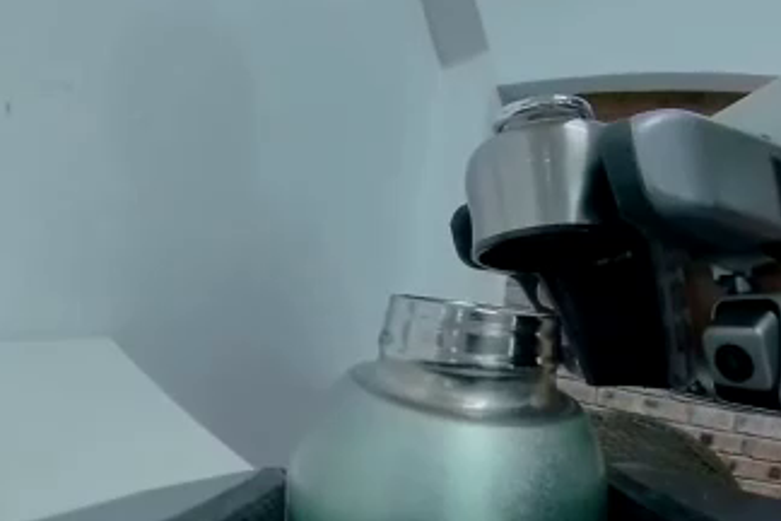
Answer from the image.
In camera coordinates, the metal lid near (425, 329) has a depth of 75 mm.
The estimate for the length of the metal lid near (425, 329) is 39 mm.
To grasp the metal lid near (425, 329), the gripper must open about 13 mm.
